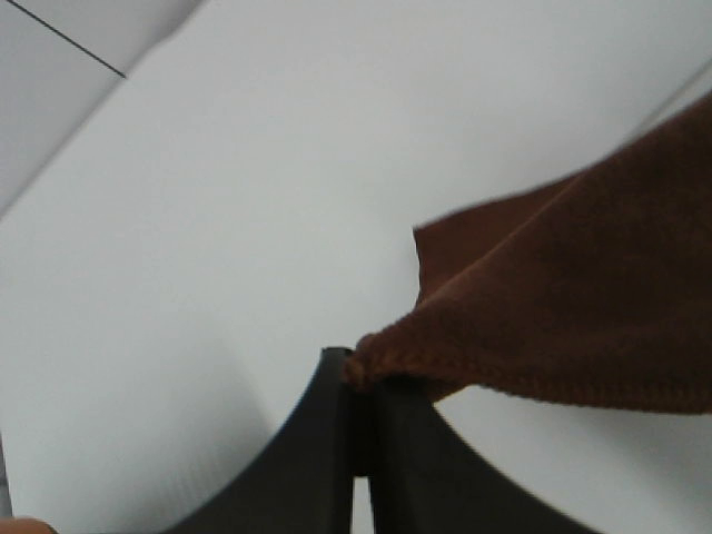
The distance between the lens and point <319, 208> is 498mm.
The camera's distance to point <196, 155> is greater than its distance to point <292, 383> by 196mm.
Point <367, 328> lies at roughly 422mm from the camera.
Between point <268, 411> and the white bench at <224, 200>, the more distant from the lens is the white bench at <224, 200>.
